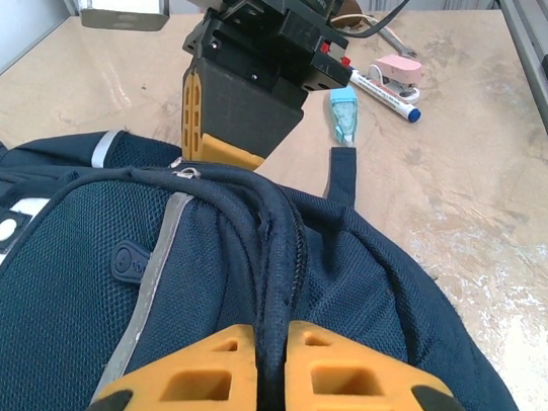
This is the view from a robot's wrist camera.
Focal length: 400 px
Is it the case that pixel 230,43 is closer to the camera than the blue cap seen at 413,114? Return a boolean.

true

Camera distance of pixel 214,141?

0.184 m

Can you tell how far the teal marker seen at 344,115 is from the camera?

0.396 m

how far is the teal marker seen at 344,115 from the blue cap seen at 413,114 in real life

0.068 m

